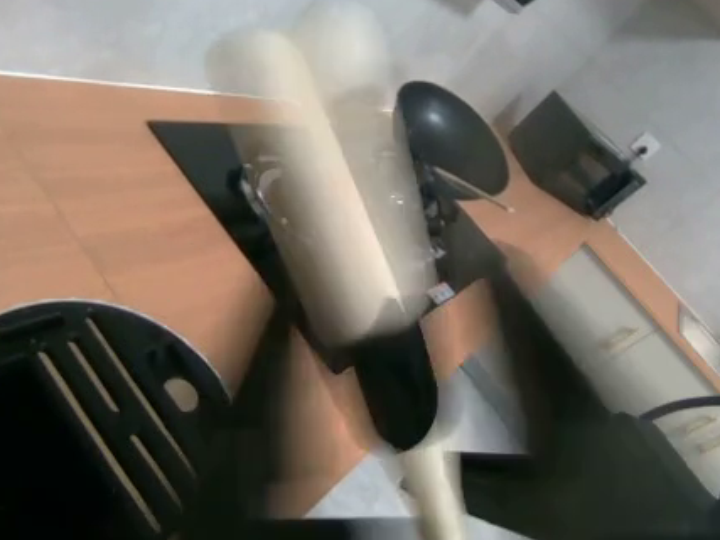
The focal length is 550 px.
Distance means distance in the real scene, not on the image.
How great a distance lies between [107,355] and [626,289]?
1.477 m

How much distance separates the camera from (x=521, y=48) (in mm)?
1365

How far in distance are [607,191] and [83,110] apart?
4.775 ft

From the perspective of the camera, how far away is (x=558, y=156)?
4.986 ft

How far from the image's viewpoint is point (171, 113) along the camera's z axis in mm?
737

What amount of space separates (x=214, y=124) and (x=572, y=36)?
1153 millimetres

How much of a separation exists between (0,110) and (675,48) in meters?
1.755

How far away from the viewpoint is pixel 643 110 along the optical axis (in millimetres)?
1699

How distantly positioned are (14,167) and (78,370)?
0.397 meters

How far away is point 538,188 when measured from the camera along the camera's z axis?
1560 mm

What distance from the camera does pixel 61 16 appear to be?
593mm

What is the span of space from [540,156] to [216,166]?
3.626ft

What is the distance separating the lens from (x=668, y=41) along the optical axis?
1637 mm

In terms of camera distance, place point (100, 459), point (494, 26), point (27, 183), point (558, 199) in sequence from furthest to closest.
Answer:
1. point (558, 199)
2. point (494, 26)
3. point (27, 183)
4. point (100, 459)

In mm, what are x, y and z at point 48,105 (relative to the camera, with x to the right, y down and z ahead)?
(-349, -184, 613)

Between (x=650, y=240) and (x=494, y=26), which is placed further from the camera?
(x=650, y=240)

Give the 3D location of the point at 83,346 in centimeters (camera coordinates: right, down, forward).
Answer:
(-12.5, 3.5, 24.5)

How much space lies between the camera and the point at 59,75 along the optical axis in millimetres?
652

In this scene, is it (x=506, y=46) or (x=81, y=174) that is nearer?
(x=81, y=174)

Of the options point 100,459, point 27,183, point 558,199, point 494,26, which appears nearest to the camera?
point 100,459

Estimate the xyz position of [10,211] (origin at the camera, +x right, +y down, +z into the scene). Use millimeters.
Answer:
(-324, -54, 506)

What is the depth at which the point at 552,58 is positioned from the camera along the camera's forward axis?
1551 millimetres

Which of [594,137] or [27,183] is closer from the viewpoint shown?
[27,183]
